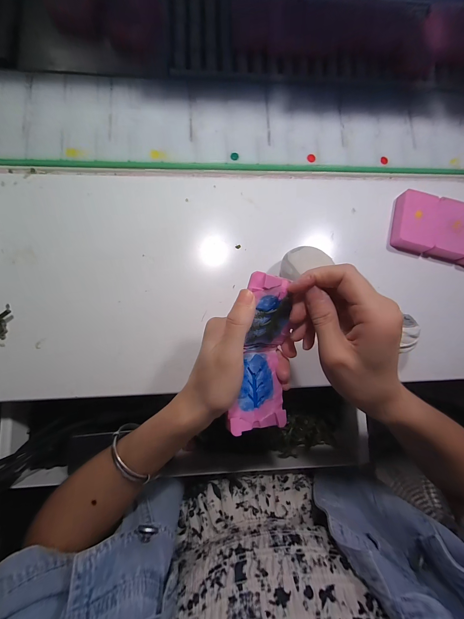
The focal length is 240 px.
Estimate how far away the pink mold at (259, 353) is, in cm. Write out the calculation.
Edges: (262, 272), (255, 429)
True size: about 13.5 cm
Size in the image = sqrt((262 - 255)^2 + (429 - 272)^2) = 157 px
Distance from the camera = focal length * true size / size in the image = 240 * 13.5 / 157 = 20.6 cm
